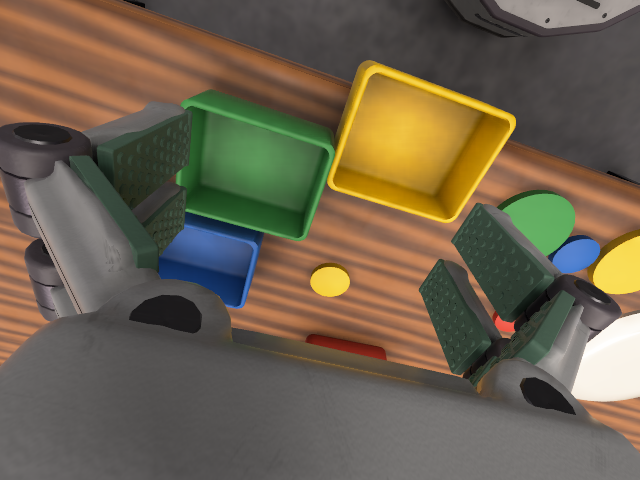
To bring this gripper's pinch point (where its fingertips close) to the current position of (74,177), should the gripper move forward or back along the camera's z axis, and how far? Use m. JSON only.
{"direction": "back", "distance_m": 0.071}

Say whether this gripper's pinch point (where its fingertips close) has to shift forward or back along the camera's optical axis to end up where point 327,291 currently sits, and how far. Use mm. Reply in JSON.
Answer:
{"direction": "forward", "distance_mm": 185}

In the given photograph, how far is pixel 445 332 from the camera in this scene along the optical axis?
0.12 meters

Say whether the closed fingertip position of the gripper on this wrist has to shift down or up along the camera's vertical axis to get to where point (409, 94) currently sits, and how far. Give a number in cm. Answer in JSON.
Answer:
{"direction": "up", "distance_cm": 9.2}

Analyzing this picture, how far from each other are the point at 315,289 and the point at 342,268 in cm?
3.7

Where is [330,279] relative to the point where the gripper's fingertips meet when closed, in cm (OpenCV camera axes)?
(0.9, 5.0, 17.6)

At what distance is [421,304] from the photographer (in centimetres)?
33.5

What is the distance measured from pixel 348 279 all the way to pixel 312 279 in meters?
0.04

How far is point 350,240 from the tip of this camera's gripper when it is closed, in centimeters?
16.4

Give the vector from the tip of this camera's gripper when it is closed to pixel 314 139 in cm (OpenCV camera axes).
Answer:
(-0.5, -5.3, 6.6)

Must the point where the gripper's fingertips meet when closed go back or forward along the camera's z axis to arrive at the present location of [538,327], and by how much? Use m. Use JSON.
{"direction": "back", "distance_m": 0.065}

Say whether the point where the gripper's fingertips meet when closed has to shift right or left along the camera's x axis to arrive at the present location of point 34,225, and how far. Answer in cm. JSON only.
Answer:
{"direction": "left", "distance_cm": 6.4}

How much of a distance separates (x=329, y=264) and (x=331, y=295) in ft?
0.12

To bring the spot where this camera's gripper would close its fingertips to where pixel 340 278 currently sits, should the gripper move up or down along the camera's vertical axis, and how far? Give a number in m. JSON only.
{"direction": "down", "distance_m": 0.049}

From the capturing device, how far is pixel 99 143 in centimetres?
7.4

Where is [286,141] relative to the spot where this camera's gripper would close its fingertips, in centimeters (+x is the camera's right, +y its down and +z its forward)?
(-2.8, -6.5, 10.7)

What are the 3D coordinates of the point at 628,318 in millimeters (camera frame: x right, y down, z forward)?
(334, 85, 332)

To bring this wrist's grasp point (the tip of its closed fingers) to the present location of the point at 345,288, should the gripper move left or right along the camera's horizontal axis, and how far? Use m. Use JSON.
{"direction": "right", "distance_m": 0.024}

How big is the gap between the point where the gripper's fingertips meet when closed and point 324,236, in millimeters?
160

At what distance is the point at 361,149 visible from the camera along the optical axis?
23.8cm
